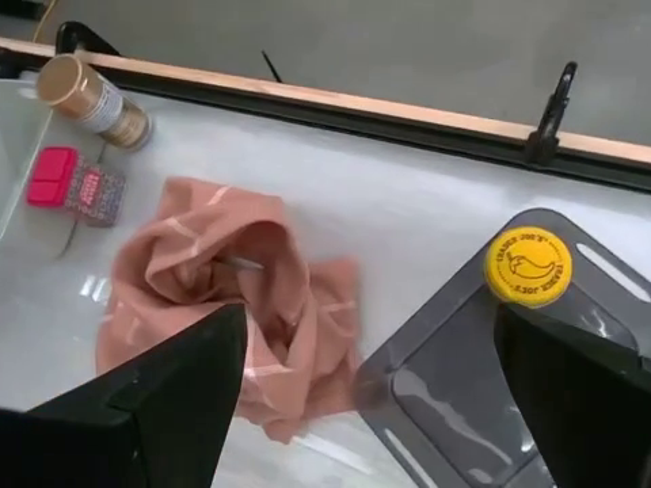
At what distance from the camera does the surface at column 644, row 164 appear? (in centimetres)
35.1 centimetres
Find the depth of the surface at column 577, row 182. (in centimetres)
37.7 centimetres
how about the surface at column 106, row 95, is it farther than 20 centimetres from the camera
yes
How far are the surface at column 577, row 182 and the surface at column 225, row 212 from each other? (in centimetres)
29.8 centimetres
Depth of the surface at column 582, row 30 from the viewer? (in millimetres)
1295 millimetres
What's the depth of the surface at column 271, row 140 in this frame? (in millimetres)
485 millimetres
